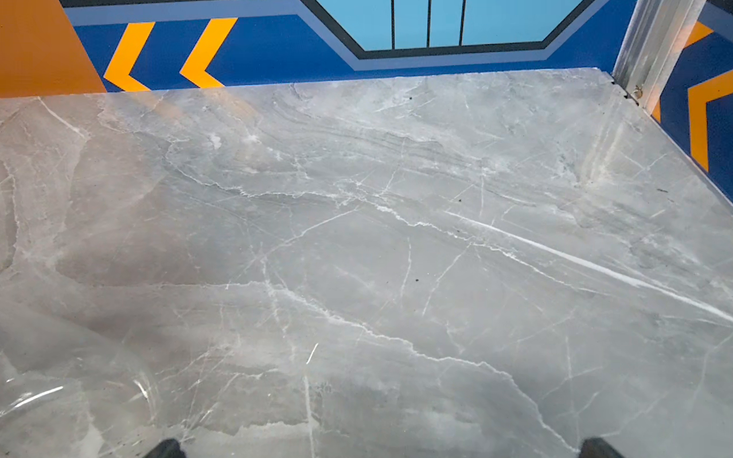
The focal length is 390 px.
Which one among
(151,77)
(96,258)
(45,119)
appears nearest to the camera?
(96,258)

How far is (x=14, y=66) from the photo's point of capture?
1.427 feet

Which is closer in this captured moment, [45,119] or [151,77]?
[45,119]

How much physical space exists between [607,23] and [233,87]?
40.2cm

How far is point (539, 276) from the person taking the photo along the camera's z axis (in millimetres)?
226

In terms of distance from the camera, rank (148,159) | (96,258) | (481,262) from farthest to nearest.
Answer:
(148,159)
(96,258)
(481,262)

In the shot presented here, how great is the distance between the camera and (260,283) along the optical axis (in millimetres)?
237

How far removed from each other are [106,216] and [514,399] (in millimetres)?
292

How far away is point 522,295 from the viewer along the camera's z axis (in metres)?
0.218

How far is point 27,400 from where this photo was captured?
19.8cm

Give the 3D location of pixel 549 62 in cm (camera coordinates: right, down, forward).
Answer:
(20.7, -17.7, 43.0)

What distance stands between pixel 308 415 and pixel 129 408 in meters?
0.087

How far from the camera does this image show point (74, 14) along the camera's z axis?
402 millimetres

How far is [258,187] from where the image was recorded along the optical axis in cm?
30.0

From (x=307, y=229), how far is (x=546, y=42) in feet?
1.114

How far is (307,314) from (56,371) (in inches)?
5.12

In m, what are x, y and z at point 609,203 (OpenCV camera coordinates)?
(0.171, -0.017, 0.262)

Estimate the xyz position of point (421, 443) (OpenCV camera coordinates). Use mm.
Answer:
(25, 90, 169)

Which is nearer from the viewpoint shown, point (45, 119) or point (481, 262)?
point (481, 262)

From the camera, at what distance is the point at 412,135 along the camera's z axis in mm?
334

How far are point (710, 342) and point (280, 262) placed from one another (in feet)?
0.796

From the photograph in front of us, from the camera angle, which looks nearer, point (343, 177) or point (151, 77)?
point (343, 177)

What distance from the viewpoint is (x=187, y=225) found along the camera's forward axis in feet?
0.907
